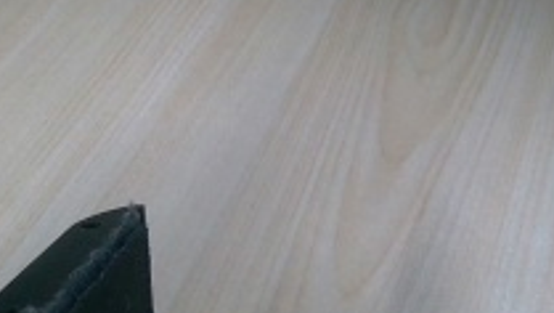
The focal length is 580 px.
Relative to the camera, is point (46, 240) nearer than point (245, 51)? Reply YES or NO. Answer: YES
Distance from camera to point (536, 160): does it exceed 40 centimeters? Reply YES or NO. Answer: NO
What distance is point (457, 208) from the camera at in cm? Digits only. Answer: 15.8
Estimate the camera's range to point (337, 181). Use cm. Digits only. Answer: 16.0
For this image, determine the depth of point (388, 205). Use cm. Digits only. Answer: 15.7
Under 30 centimeters from the camera, point (112, 187)? Reply YES or NO. Answer: YES
